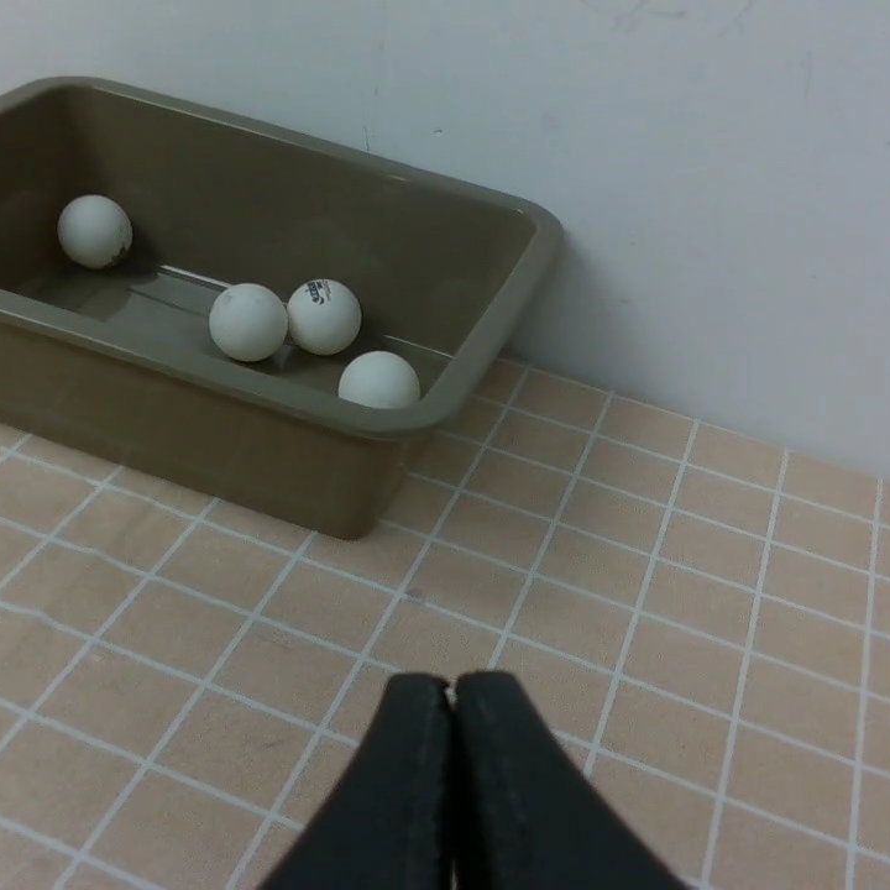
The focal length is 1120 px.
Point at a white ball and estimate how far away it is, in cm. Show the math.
Location: (97, 226)
Edge pixels: (77, 198), (111, 265)
Apparent size = √((111 − 77)² + (265 − 198)²) = 75 px
Physical size ≈ 4.0 cm
Depth = focal length × physical size ÷ apparent size = 1120 × 4.0 ÷ 75 = 59.7 cm
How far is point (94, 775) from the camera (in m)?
0.39
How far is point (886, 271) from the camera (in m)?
0.53
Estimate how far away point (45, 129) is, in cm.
61.1
